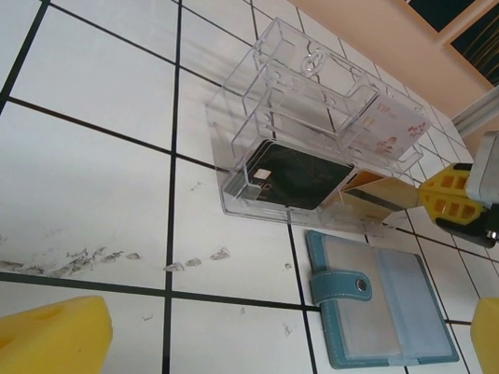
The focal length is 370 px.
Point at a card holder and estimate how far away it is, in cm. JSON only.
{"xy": [391, 312], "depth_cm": 30.1}
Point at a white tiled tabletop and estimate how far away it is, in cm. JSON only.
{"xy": [83, 76], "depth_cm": 24.4}
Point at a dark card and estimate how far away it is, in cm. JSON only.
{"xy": [288, 178], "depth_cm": 27.7}
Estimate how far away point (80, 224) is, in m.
0.190
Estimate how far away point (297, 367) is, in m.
0.227
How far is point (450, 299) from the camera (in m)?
0.401
